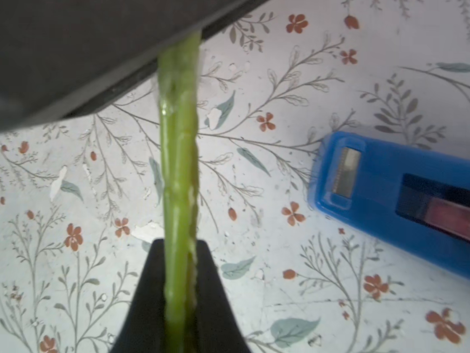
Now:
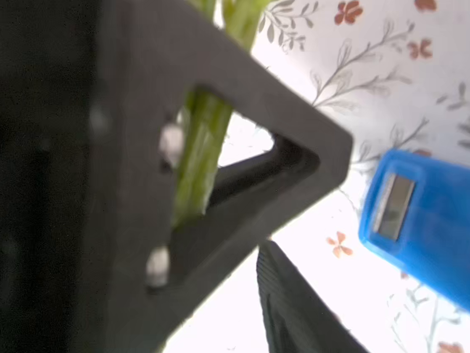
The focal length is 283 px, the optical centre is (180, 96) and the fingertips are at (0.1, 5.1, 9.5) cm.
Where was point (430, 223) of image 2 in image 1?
[370, 181]
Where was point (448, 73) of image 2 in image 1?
[368, 76]
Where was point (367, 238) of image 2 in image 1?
[324, 200]
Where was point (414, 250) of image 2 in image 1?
[359, 203]
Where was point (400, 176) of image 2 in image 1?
[350, 148]
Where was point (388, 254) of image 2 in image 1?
[338, 211]
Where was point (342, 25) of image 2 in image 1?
[292, 34]
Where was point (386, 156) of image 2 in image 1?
[331, 137]
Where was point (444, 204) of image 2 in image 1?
[377, 167]
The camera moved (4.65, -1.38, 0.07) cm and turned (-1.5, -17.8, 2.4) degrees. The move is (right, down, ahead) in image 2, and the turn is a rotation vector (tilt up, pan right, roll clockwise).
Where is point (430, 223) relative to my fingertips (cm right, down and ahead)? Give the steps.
Match in image 1: (370, 181)
Lens distortion: small
Without the rotation = (370, 181) rotated by (1.5, 17.8, -2.4) degrees = (540, 187)
Disparity in x = 540 − 430 = 110 px
Pixels from centre = 540 − 180 = 360 px
Depth = (focal length × move right − pixels from centre × move ahead) / disparity = (283 × 4.65 − 360 × 0.07) / 110 = (1315.95 − 25.2) / 110 = 1290.75 / 110 = 11.7 cm
Right of the camera ≈ 10.4 cm
Down from the camera ≈ 4.9 cm
From the fingertips = (right, down, depth) − fingertips = (10.4, 4.9, 11.7) − (0.1, 5.1, 9.5) = (10.3, -0.2, 2.2) cm
Between the fingers? no
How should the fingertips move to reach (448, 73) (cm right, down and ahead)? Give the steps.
Match in image 1: (368, 76)
Lens distortion: small
Without the rotation = (368, 76) rotated by (1.5, 17.8, -2.4) degrees = (534, 48)
Disparity in x = 534 − 448 = 86 px
Pixels from centre = 534 − 180 = 354 px
Depth = (focal length × move right − pixels from centre × move ahead) / disparity = (283 × 4.65 − 354 × 0.07) / 86 = (1315.95 − 24.78) / 86 = 1291.17 / 86 = 15.0 cm
Right of the camera ≈ 14.3 cm
Down from the camera ≈ -1.1 cm
From the fingertips = (right, down, depth) − fingertips = (14.3, -1.1, 15.0) − (0.1, 5.1, 9.5) = (14.2, -6.2, 5.5) cm
Between the fingers? no
